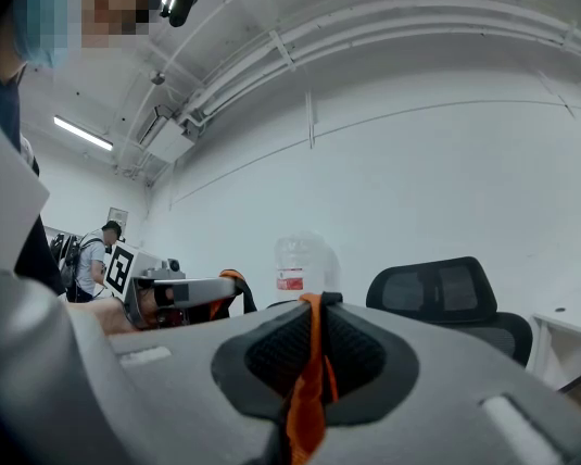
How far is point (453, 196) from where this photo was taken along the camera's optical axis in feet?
2.042

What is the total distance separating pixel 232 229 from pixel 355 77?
185.0 cm

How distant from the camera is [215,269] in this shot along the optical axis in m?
1.515

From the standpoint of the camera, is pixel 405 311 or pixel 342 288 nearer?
pixel 405 311

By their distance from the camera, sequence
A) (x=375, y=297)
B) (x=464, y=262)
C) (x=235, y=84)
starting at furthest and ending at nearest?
(x=235, y=84) > (x=375, y=297) > (x=464, y=262)

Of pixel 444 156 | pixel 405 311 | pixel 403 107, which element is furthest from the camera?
pixel 403 107

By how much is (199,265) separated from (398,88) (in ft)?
8.224

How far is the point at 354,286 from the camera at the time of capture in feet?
2.788

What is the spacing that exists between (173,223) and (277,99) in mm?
2243

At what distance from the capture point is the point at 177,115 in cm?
174.9

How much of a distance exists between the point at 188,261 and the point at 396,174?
87.25 inches

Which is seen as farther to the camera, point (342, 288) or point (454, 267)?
point (342, 288)

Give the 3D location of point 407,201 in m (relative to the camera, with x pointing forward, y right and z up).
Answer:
(0.762, 0.648, 0.168)

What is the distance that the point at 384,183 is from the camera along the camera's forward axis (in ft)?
2.778

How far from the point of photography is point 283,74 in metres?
1.657

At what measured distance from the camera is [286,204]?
1.202 m

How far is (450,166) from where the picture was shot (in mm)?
640

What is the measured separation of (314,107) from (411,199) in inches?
47.36

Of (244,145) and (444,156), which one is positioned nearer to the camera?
(444,156)

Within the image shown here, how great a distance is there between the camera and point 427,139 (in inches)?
28.55

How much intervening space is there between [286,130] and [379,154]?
90.7 centimetres

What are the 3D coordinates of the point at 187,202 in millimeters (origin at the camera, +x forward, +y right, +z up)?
(2131, -1447, 394)

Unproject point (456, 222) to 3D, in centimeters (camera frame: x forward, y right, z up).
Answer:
(60.1, 85.9, 4.0)
